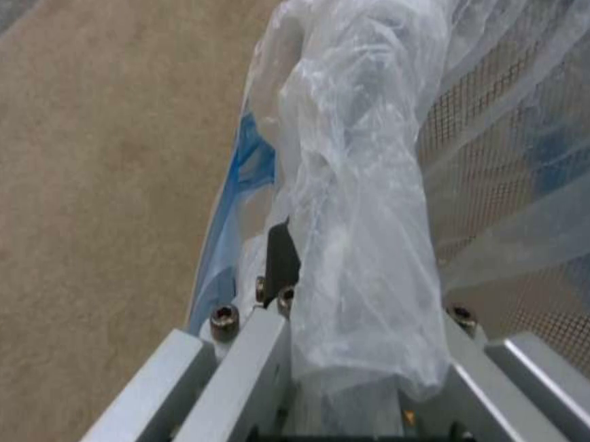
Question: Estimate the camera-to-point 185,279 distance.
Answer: 43.3 centimeters

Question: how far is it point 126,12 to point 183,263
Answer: 37.3 centimeters

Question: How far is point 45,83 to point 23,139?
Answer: 8.0 centimeters

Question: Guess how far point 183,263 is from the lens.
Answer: 43.9 centimeters

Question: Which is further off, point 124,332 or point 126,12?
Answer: Point 126,12

